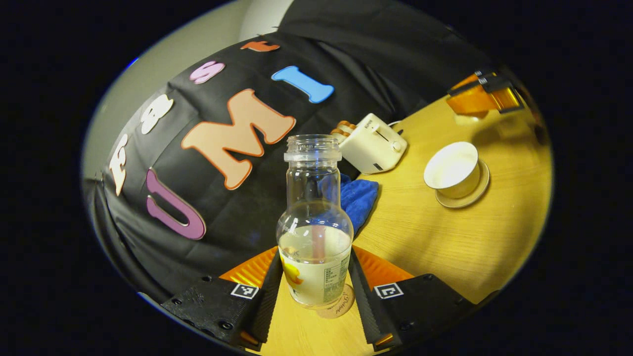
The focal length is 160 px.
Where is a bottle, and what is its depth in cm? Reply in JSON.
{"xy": [315, 229], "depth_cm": 9.6}
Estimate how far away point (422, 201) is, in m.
0.231
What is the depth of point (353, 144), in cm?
41.1
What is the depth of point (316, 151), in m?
0.094
